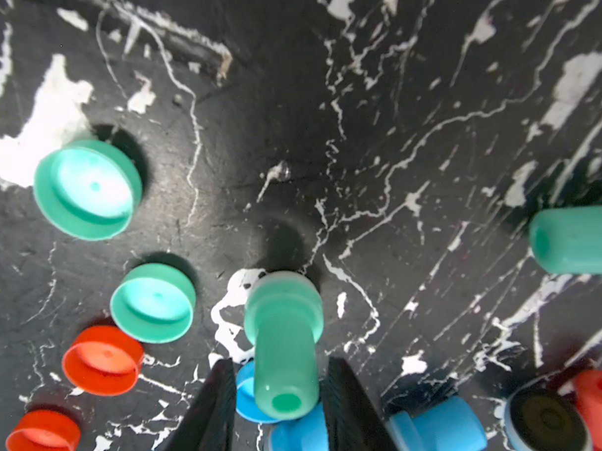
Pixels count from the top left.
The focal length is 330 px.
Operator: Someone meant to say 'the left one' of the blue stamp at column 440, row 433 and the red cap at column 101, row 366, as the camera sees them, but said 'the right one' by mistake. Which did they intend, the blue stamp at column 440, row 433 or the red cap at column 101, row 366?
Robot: The red cap
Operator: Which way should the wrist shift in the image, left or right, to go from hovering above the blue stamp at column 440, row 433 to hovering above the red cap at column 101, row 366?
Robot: Left
